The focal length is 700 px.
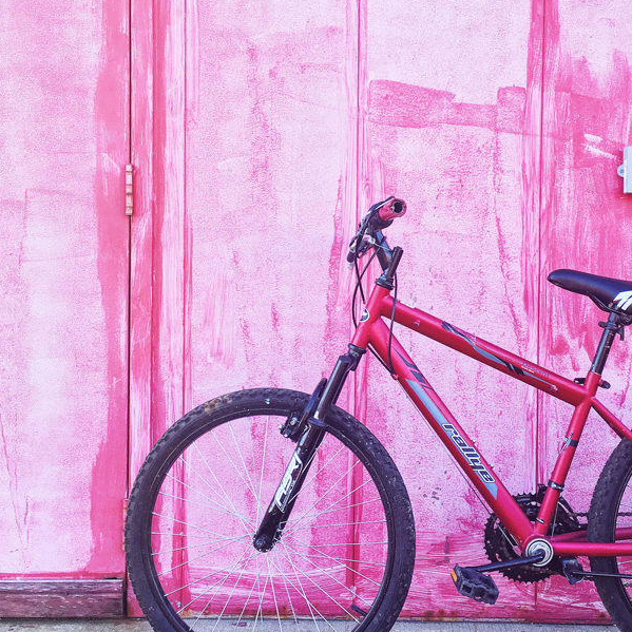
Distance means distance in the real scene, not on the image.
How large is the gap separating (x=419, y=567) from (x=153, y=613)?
1.03 m

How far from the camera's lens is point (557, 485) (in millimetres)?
2238

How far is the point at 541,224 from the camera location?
8.72 ft

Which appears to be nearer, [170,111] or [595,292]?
[595,292]

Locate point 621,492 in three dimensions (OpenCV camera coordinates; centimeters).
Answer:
(99, 57, 225)

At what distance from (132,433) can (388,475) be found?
3.49 ft

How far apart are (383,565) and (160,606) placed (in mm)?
808

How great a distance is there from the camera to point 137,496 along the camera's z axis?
7.33ft

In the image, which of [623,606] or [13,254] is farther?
[13,254]

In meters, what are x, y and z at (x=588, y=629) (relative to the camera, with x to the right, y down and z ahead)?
(1.03, 1.19, 2.65)

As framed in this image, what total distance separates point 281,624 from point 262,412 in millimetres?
927

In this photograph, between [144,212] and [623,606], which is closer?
[623,606]

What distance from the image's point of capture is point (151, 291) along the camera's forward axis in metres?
2.68

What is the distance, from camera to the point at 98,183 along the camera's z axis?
2.66m

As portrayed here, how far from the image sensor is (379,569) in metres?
2.68

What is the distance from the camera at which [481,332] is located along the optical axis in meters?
2.68

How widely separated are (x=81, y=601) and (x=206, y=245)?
4.70 feet

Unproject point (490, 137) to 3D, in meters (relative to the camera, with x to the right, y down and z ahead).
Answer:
(0.67, -0.68, 2.65)

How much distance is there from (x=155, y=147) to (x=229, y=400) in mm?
1070

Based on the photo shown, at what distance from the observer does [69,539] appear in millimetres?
2704

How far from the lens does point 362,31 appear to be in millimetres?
2636
